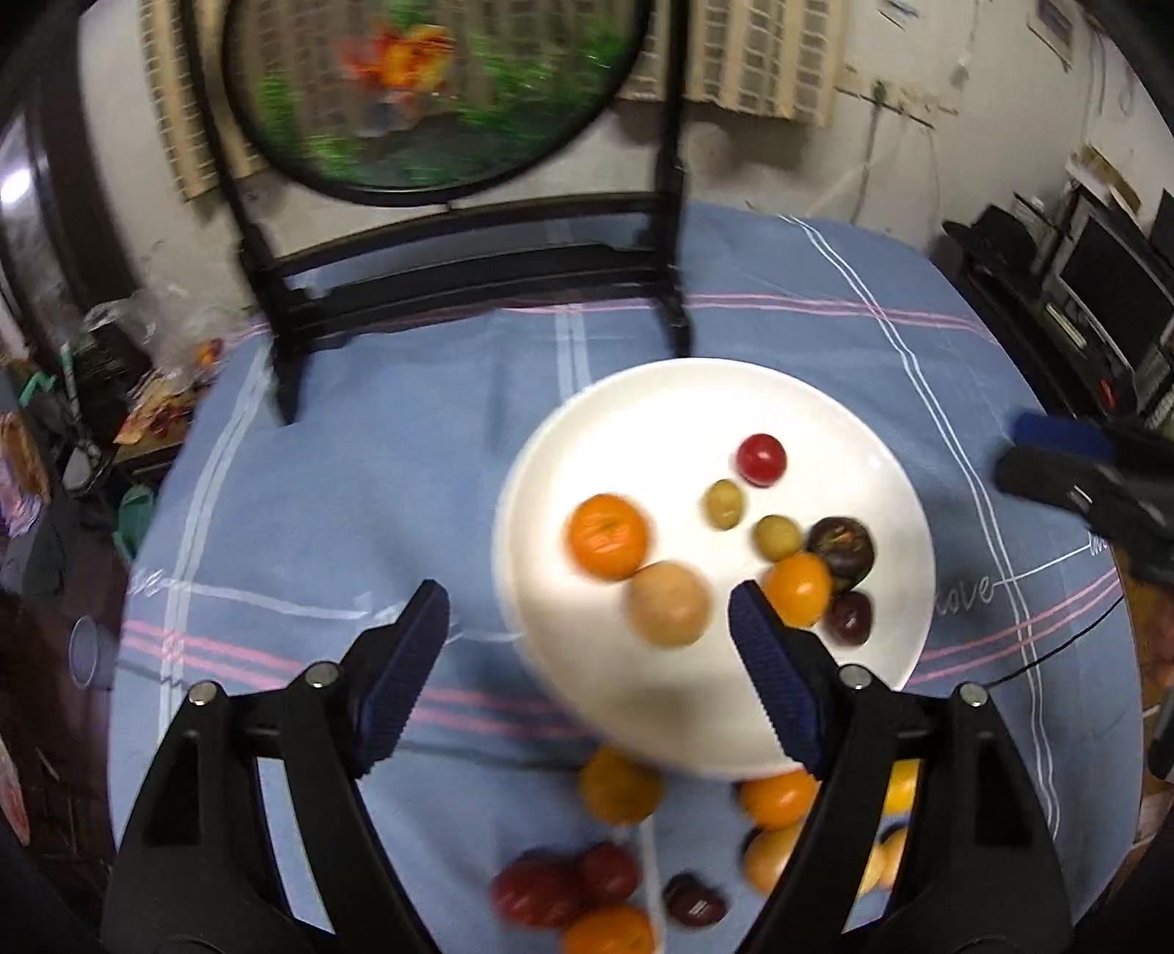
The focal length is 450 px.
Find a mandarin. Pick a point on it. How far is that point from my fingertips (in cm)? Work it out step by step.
Where the fingertips would meet: pixel (585, 582), depth ≈ 13.1 cm
Mandarin: pixel (607, 534), depth ≈ 21.6 cm
Ahead = object depth − fingertip depth = 21.6 − 13.1 = 8.5 cm
Right of the fingertips ≈ 1.0 cm
Down from the fingertips ≈ -0.1 cm
Distance = √(ahead² + right² + down²) = √(8.5² + 1.0² + (-0.1)²) = 8.6 cm
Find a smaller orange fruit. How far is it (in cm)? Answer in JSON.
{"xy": [798, 588], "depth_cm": 20.3}
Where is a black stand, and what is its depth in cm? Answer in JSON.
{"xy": [470, 265], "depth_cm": 33.6}
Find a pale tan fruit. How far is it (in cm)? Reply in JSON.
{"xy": [670, 604], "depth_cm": 20.2}
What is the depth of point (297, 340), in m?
0.33
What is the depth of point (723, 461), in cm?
28.1
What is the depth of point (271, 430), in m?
0.31
